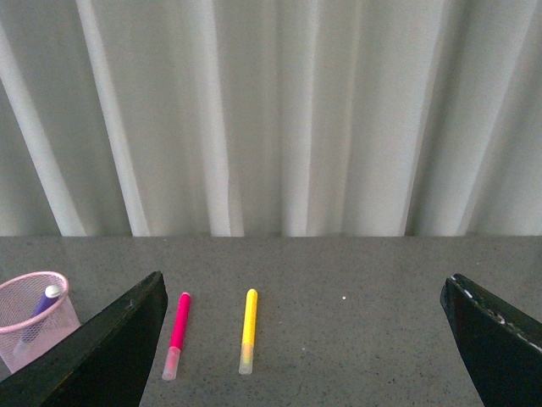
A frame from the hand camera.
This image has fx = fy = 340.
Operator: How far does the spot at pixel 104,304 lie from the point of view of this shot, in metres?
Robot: Approximately 0.497m.
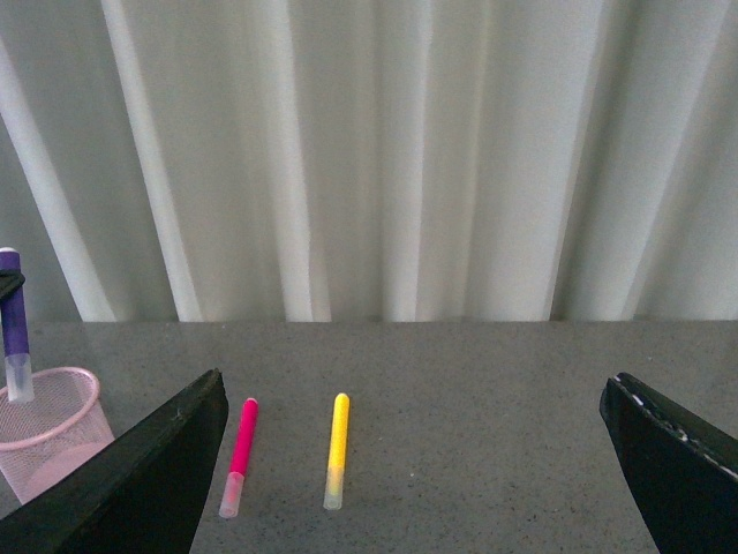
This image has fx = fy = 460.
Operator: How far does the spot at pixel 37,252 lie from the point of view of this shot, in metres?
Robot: Approximately 0.648m.
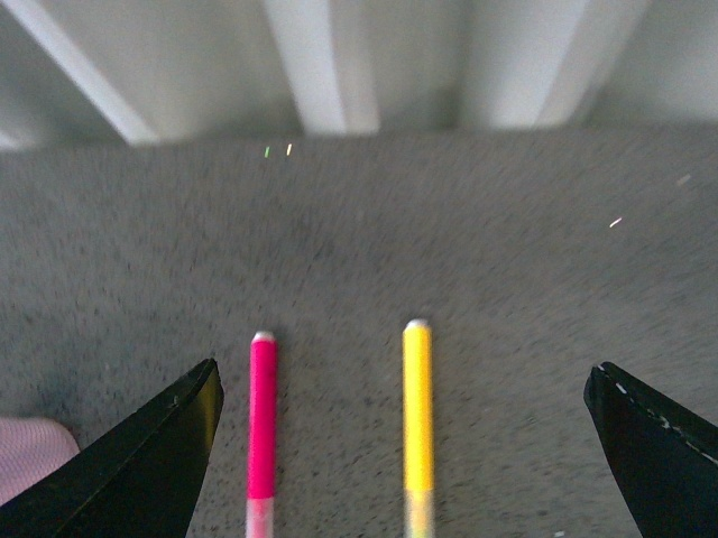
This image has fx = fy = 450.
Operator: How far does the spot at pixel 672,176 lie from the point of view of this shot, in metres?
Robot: Approximately 0.339m.
